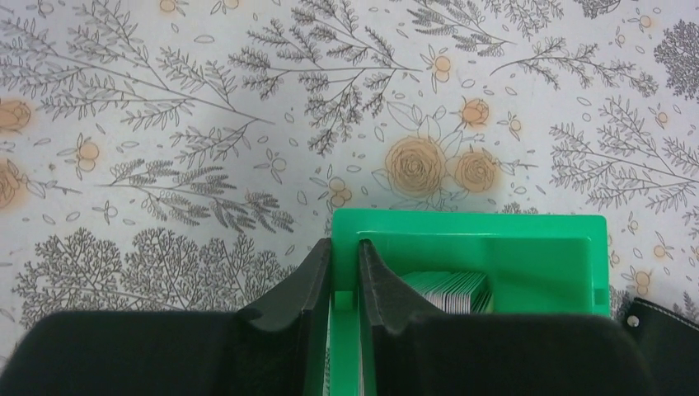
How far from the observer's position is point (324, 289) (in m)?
0.099

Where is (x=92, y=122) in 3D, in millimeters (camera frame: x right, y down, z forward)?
(-147, -45, 200)

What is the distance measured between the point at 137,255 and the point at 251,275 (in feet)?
0.212

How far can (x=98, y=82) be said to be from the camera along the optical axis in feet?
0.662

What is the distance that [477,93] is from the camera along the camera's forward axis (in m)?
0.235

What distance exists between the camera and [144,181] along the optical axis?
20.1 cm

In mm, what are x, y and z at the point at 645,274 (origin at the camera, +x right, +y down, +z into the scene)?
(205, 50, 244)

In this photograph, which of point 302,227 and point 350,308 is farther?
point 302,227

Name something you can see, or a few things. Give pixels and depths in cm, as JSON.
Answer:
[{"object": "green bin", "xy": [462, 224], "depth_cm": 14.7}, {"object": "credit cards", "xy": [453, 290], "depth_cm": 15.7}]

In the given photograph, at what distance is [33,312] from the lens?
18.9 cm

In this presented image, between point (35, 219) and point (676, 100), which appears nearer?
point (35, 219)

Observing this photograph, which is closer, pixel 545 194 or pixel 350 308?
pixel 350 308

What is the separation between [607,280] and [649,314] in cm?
11.7

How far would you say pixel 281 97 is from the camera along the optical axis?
0.216 metres

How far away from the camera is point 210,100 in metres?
0.210

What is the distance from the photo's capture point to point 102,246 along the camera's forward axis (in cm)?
19.6

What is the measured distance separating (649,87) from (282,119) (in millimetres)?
264

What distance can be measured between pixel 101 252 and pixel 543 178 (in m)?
0.275
